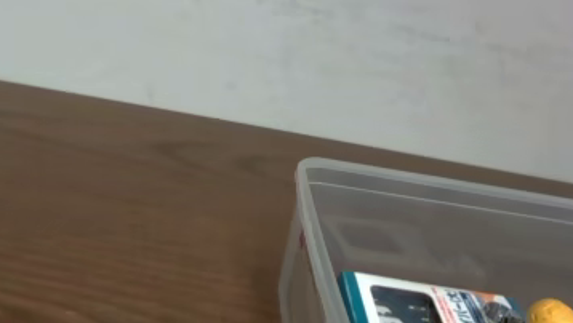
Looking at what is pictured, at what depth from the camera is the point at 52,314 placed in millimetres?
296

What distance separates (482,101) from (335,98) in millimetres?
168

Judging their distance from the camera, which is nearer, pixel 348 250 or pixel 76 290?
pixel 76 290

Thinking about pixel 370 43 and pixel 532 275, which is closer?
pixel 532 275

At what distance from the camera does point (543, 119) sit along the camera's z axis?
2.114 feet

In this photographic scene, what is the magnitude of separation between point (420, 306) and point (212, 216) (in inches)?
7.06

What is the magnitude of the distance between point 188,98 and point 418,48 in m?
0.26

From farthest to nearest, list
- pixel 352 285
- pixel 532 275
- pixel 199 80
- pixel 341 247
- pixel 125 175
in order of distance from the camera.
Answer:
pixel 199 80, pixel 125 175, pixel 532 275, pixel 341 247, pixel 352 285

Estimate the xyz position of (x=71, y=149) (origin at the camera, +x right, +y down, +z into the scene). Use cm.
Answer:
(-20.4, -1.2, 47.3)

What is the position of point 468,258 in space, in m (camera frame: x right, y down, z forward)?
(0.134, 0.073, 0.403)

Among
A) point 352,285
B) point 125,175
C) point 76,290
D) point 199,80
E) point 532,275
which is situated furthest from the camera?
point 199,80

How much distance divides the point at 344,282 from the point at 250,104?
0.963 feet

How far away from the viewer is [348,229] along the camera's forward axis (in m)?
0.38

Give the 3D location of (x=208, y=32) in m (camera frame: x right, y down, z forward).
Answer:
(-0.085, -0.137, 0.563)

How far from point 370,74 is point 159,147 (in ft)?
0.81

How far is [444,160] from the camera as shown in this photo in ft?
2.16

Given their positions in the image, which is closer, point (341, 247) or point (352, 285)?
point (352, 285)

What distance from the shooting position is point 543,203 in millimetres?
381

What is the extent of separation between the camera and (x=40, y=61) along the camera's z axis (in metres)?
0.56

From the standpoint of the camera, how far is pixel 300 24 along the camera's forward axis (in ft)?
1.86

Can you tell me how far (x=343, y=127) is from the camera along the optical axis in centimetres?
62.6

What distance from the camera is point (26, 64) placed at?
0.56 metres
